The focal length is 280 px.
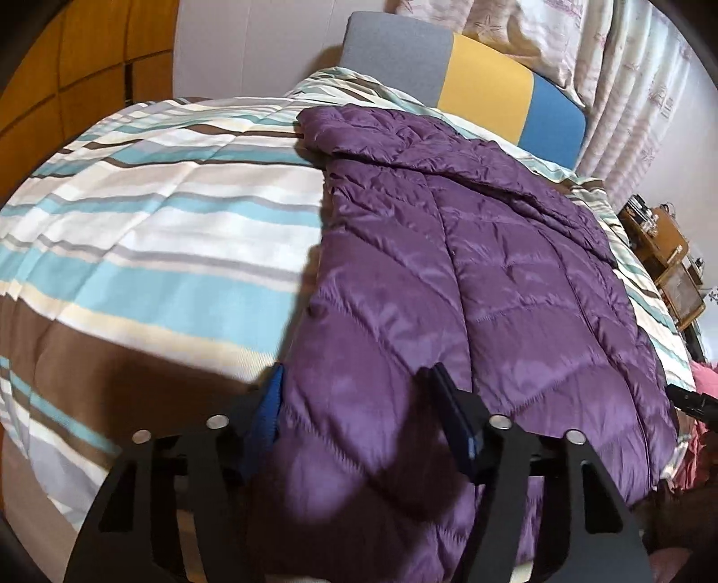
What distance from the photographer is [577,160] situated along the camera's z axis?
2.974ft

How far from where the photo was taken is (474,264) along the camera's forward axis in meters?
0.187

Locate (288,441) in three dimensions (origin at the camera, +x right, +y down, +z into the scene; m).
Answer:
(-0.027, 0.053, 0.092)

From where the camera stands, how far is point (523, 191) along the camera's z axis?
276mm

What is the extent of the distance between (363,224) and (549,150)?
4.093ft

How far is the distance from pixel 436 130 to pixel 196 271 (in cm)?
42.3

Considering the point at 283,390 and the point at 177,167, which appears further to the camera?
the point at 177,167

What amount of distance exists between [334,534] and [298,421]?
4.8 cm

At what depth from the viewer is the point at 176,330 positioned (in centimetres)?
12.0

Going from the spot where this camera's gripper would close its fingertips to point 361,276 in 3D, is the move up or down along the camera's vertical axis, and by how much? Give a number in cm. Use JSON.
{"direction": "up", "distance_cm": 4.8}

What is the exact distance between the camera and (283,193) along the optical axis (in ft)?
0.705

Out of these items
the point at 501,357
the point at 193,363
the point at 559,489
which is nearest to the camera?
the point at 559,489

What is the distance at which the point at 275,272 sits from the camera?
16.1 cm

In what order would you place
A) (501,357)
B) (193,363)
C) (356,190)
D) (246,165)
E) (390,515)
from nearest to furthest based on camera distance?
(390,515)
(193,363)
(501,357)
(356,190)
(246,165)

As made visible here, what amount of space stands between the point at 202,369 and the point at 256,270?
0.069 m

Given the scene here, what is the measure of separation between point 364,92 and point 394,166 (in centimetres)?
63.0

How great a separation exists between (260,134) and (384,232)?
0.813 ft

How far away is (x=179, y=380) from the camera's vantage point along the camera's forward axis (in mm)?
105

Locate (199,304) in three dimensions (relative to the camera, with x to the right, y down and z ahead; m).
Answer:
(-0.088, 0.002, 0.134)

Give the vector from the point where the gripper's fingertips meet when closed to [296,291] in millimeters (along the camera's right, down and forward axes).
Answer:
(-36, -40, 25)

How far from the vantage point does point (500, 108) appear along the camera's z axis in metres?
0.780

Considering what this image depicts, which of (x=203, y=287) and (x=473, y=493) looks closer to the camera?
(x=473, y=493)

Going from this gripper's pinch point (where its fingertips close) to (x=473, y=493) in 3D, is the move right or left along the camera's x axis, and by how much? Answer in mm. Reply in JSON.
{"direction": "right", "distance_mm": 48}

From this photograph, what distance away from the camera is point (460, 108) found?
2.613 ft

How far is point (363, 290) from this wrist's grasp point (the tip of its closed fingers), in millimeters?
42

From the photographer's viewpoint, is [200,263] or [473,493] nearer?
[473,493]

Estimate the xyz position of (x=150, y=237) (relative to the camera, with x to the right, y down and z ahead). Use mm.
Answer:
(-153, -46, 156)
